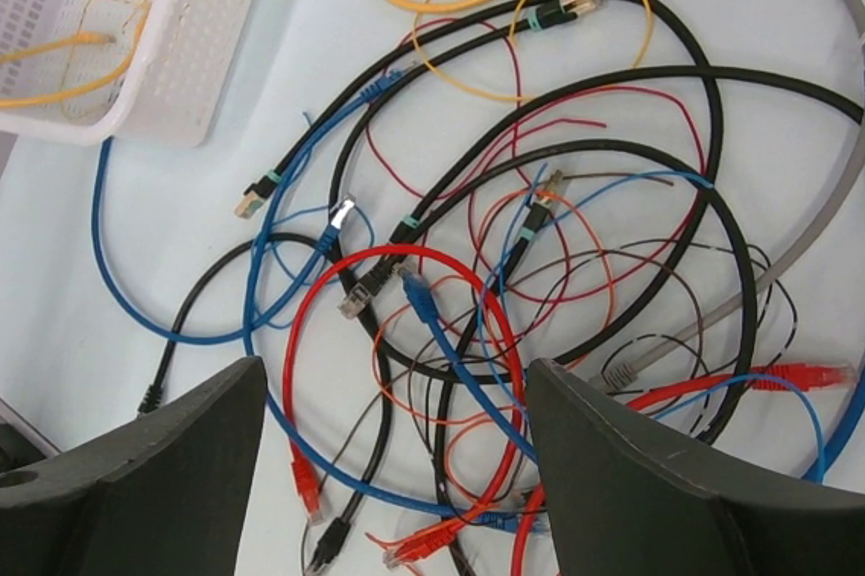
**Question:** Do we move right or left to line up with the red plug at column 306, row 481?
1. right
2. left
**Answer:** 2

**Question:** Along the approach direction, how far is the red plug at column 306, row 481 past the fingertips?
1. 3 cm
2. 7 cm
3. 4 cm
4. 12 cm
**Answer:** 2

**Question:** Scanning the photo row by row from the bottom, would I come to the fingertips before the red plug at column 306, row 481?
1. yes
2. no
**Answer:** 2

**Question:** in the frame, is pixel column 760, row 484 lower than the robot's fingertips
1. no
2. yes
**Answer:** 2

